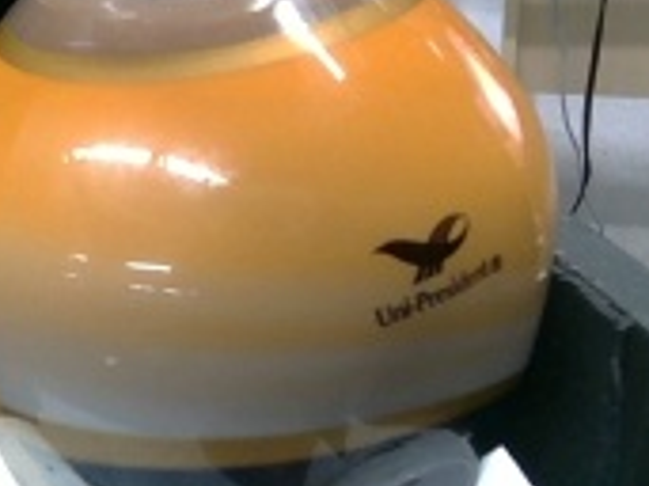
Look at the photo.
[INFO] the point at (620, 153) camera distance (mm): 2016
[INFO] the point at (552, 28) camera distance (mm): 1421
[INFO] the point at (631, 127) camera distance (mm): 2130
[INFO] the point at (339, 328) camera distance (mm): 66
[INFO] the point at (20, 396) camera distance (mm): 68
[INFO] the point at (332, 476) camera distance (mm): 74
